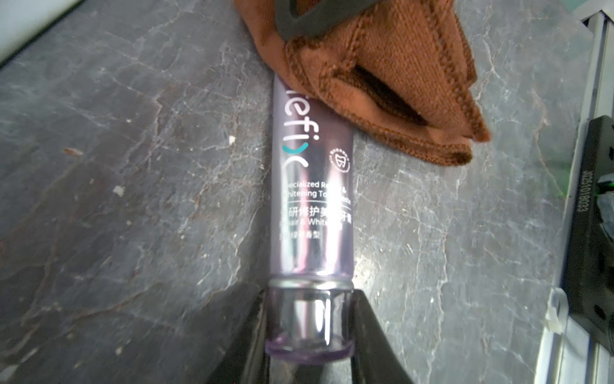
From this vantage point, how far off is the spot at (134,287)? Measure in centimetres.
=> Approximately 8.8 centimetres.
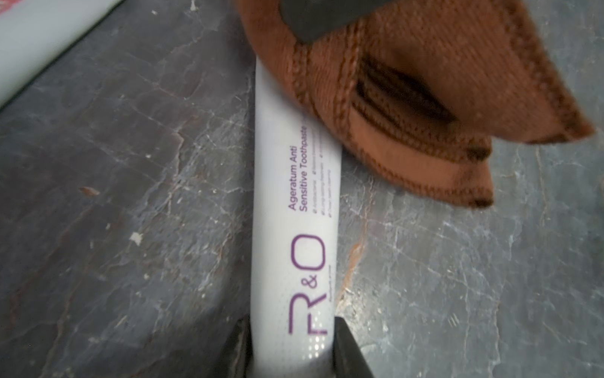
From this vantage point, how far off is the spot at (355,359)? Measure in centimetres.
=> Approximately 7.3 centimetres.
